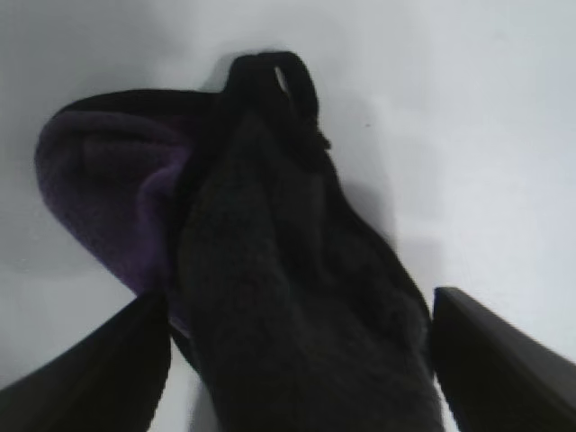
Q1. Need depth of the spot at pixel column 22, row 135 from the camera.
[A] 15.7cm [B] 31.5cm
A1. A

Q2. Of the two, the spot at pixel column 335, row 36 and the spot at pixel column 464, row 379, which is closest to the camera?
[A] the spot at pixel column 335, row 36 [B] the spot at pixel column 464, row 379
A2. B

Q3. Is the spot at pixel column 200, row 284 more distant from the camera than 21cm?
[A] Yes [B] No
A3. B

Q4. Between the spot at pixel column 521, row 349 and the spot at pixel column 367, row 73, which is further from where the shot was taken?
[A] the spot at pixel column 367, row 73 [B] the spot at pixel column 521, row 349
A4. A

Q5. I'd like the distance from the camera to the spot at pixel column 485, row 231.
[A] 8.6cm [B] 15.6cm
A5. B

